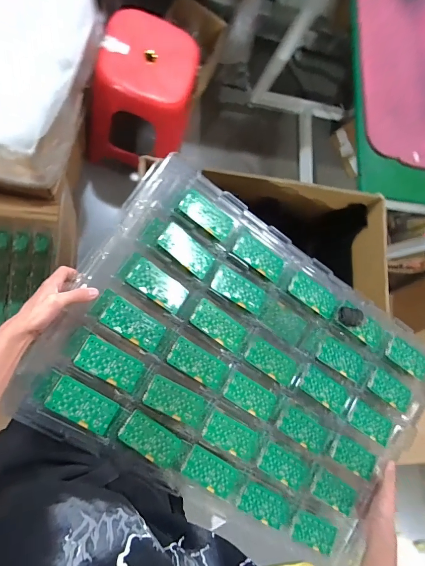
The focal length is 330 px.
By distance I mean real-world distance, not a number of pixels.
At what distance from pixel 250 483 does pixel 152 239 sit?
435 millimetres

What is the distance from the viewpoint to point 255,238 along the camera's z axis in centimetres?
57.5

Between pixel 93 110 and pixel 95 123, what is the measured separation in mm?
47

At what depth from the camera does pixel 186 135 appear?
1.570 meters

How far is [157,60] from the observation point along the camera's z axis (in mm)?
1043

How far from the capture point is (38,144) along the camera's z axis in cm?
83.1

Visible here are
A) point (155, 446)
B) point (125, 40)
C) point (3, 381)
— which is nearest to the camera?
point (3, 381)

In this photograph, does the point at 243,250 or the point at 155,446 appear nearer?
the point at 155,446

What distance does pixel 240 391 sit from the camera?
538 mm

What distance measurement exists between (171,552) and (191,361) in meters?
0.254

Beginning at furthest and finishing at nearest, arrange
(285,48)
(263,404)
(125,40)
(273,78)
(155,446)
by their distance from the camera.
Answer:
(273,78)
(285,48)
(125,40)
(263,404)
(155,446)

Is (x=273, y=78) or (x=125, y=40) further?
(x=273, y=78)

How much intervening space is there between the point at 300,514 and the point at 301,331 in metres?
0.315

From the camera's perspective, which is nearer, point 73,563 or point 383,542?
point 73,563

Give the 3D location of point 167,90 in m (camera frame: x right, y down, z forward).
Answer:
(-0.150, -0.636, 1.088)

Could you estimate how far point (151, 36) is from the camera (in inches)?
39.78

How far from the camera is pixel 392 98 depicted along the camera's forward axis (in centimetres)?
94.1

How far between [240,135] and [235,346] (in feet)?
4.246

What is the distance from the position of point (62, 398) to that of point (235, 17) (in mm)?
1519

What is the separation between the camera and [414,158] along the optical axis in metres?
0.826

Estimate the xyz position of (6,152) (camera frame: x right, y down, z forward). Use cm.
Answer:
(-51.3, -32.4, 79.5)

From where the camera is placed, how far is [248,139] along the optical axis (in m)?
1.568

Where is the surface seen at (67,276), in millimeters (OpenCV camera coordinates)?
(-227, -9, 500)
